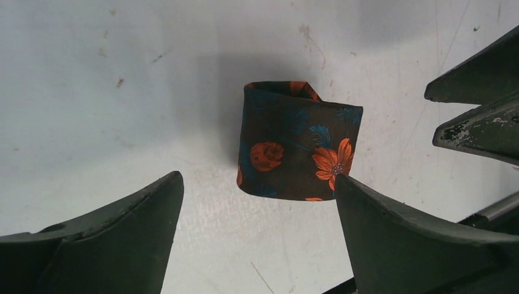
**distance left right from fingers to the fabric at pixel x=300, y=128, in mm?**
Right 28 mm

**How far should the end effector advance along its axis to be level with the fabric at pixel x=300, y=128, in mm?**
36 mm

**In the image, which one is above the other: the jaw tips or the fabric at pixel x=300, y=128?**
The fabric at pixel x=300, y=128

